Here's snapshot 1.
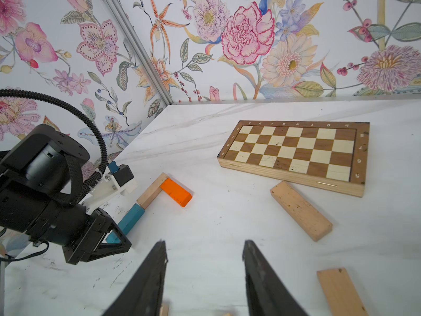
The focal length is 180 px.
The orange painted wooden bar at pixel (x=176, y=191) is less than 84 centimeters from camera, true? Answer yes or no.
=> yes
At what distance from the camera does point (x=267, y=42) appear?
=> It's roughly 44.4 centimeters from the lens.
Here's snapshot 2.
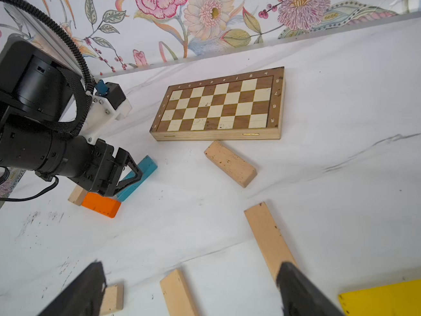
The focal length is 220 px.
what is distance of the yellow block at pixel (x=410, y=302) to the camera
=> It's about 20.5 centimeters away.
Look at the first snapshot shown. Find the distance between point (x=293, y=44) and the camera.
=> Somewhere near 41.9 centimeters.
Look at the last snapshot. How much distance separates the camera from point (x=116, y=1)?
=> I'd estimate 51.2 centimeters.
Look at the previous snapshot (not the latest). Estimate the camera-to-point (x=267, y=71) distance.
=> Its depth is about 49.1 centimeters.
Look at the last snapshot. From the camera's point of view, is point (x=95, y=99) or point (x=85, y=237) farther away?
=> Point (x=85, y=237) is the farther one.
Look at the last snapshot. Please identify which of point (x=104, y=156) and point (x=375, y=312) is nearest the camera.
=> Point (x=375, y=312), by the look of it.
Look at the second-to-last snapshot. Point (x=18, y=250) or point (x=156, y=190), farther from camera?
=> Point (x=18, y=250) sits farther back.
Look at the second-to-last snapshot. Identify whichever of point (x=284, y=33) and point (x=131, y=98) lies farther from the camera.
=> My answer is point (x=131, y=98).
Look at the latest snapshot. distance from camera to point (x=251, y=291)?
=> Its depth is about 25.7 centimeters.
